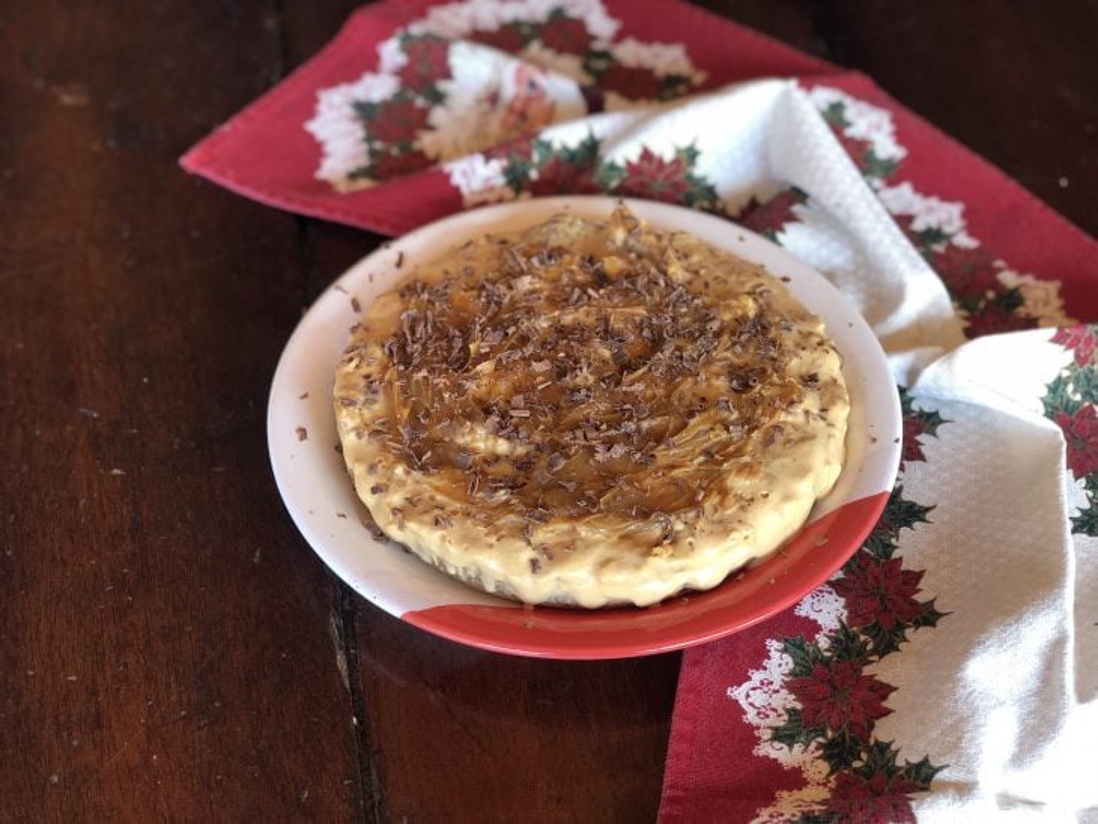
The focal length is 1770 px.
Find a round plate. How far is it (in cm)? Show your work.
Location: (552, 626)
Opposite edges: (272, 450), (895, 472)
Size in pixels = sqrt((895 - 272)^2 + (472 - 450)^2) = 623 px
Actual size: about 26.3 cm
Depth = focal length * actual size / size in pixels = 1770 * 26.3 / 623 = 74.7 cm
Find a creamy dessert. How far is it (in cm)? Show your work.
Location: (588, 414)
Opposite edges: (336, 409), (846, 414)
Size in pixels = sqrt((846 - 336)^2 + (414 - 409)^2) = 510 px
Actual size: about 21.9 cm
Depth = focal length * actual size / size in pixels = 1770 * 21.9 / 510 = 76.0 cm
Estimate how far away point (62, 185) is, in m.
0.97
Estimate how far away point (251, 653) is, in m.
0.75
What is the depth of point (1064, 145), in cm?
100.0
